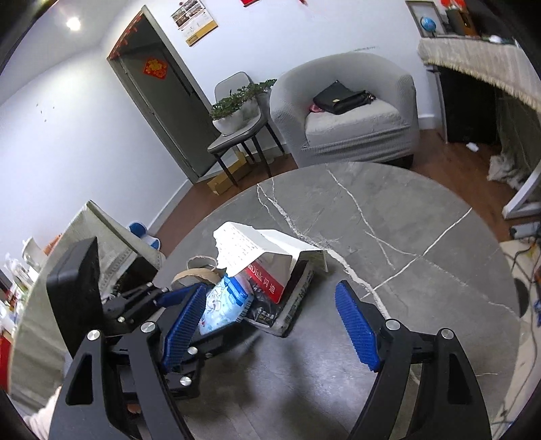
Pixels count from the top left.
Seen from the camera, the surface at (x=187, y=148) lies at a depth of 226.6 cm.
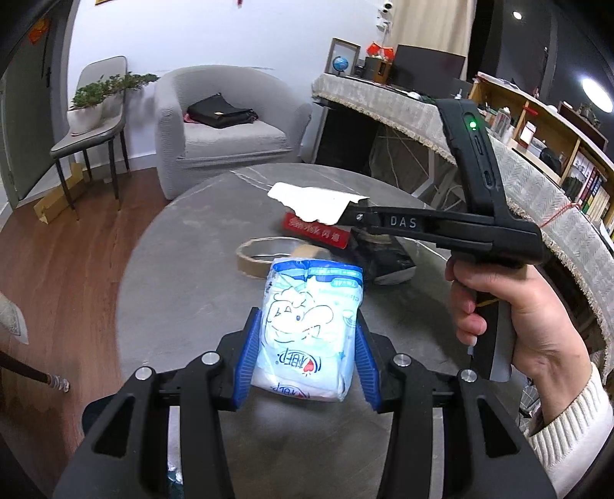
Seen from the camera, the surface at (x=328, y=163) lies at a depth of 158.9 cm.
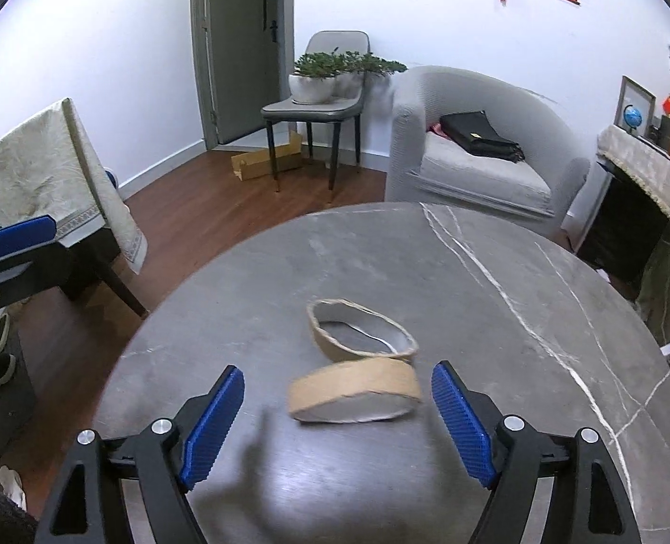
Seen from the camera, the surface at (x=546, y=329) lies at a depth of 17.4 cm.
